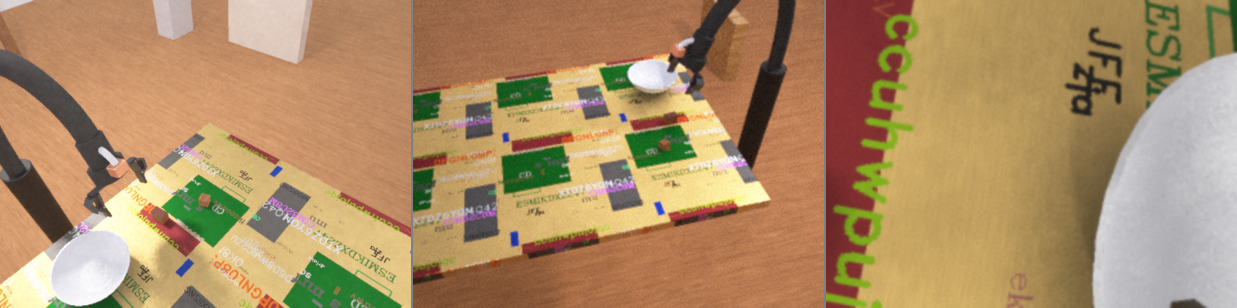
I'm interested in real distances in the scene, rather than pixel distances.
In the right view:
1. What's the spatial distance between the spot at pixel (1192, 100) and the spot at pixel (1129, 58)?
4.8 centimetres
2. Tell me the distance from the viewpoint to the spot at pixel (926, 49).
21.4 centimetres
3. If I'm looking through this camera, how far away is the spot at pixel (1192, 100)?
19.9 centimetres
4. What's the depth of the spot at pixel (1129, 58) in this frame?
23.7 centimetres
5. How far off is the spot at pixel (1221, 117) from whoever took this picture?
21.6 centimetres
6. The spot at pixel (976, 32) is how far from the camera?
22.1 centimetres
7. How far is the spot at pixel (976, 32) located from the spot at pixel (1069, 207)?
8.5 centimetres
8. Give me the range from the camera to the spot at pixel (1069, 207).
21.3 centimetres
